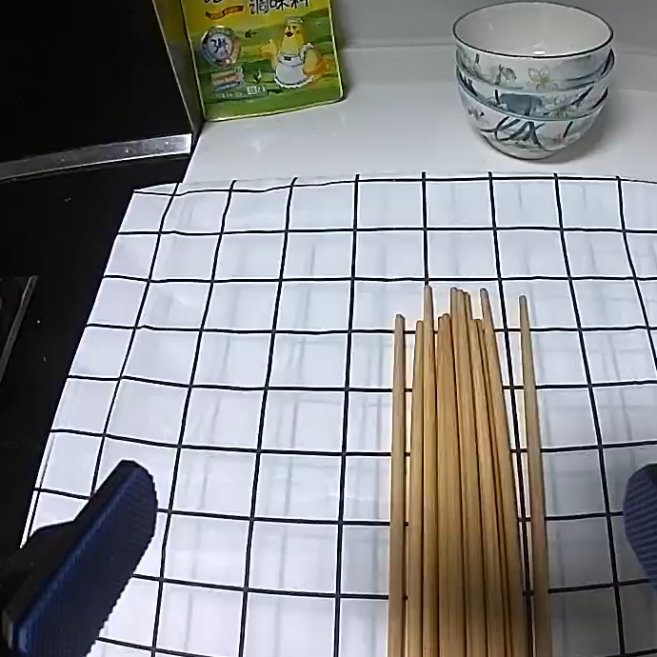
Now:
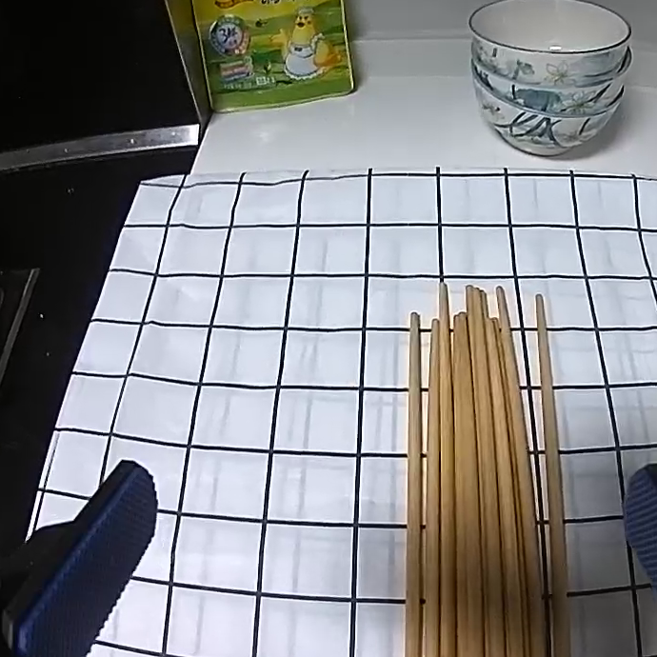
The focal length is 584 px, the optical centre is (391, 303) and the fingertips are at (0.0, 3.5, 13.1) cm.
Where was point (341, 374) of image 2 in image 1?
[327, 376]
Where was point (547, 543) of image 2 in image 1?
[529, 540]
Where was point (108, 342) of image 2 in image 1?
[102, 346]
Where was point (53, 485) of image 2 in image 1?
[49, 484]
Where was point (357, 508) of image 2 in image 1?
[341, 506]
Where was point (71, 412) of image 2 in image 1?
[67, 414]
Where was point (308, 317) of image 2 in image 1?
[295, 320]
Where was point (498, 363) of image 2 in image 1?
[481, 363]
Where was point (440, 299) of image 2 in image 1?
[425, 301]
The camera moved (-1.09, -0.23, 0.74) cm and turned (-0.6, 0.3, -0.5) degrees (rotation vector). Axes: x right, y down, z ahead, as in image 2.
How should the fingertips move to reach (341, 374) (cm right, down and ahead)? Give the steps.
Same point in image 1: (327, 376)
Lens distortion: small
Corrected for the turn = (327, 376) rotated by (0.6, -0.3, 0.5) degrees = (323, 369)
Shift in x = 323 - 341 = -18 px
Pixels from centre = 323 - 391 = -68 px
Depth = (focal length * move right - pixels from centre * move ahead) / shift = (584 * (-1.09) - (-68) * 0.74) / (-18) = (-636.56 - (-50.32)) / (-18) = -586.24 / (-18) = 32.6 cm
Right of the camera = (x - centre x) * depth / focal length = (341 - 391) * 32.6 / 584 = -2.8 cm
Down from the camera = (y - centre y) * depth / focal length = (374 - 303) * 32.6 / 584 = 4.0 cm
Offset = (right, down, depth) - fingertips = (-2.8, 4.0, 32.6) - (0.0, 3.5, 13.1) = (-2.8, 0.5, 19.5) cm
If I closed now, would that point be between the fingertips? no
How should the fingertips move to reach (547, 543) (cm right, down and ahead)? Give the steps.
Same point in image 1: (529, 540)
Lens distortion: too large to triangulate
Estimated depth: about 26.9 cm
Right of the camera: about 7.9 cm
Down from the camera: about 12.1 cm
Offset = (right, down, depth) - fingertips = (7.9, 12.1, 26.9) - (0.0, 3.5, 13.1) = (7.9, 8.6, 13.8) cm
If I closed now, would that point be between the fingertips? no
